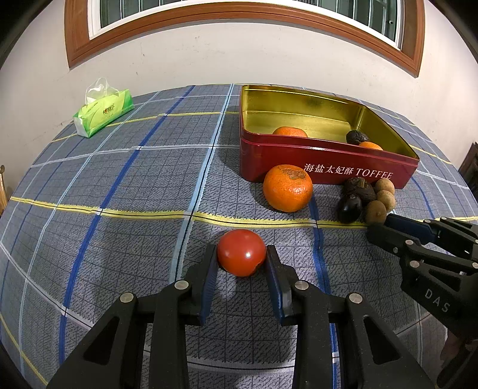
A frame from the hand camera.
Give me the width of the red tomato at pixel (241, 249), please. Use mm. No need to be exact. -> 29 mm
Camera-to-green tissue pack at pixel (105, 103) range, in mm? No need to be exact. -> 266 mm
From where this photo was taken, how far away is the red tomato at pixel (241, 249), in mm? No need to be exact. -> 104 mm
